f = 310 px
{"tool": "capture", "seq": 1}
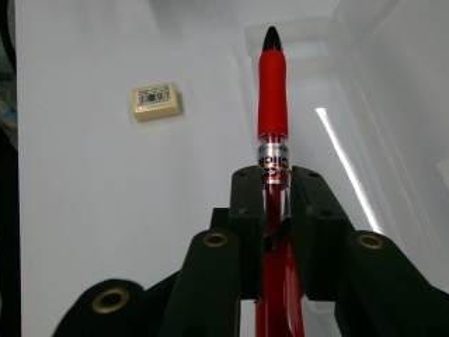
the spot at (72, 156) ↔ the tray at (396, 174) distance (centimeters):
23
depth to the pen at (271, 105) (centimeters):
10
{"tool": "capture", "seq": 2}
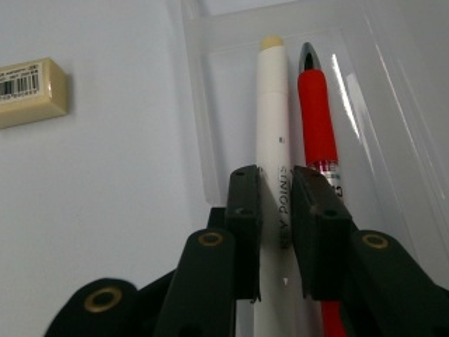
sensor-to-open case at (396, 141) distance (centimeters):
12
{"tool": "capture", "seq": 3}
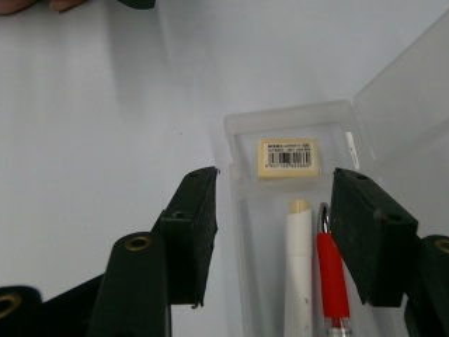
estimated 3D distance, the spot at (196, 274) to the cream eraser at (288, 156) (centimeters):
10
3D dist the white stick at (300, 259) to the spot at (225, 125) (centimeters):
9
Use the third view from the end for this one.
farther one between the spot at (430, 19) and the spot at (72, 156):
spot at (72, 156)
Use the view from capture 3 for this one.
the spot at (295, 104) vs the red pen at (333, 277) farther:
spot at (295, 104)
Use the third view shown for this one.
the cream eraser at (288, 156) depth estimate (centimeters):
16
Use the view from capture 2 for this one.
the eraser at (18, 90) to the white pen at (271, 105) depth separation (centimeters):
3
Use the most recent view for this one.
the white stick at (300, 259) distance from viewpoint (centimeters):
15
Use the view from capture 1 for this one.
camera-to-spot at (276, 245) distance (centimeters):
8
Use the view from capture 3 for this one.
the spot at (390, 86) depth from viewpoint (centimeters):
14
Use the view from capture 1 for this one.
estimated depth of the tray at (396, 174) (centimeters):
20
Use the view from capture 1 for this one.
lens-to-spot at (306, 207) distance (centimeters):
7
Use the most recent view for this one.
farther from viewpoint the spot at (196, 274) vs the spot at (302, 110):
spot at (302, 110)
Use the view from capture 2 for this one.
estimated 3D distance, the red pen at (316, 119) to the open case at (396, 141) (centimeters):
4
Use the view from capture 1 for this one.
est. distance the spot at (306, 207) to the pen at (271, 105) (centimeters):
4
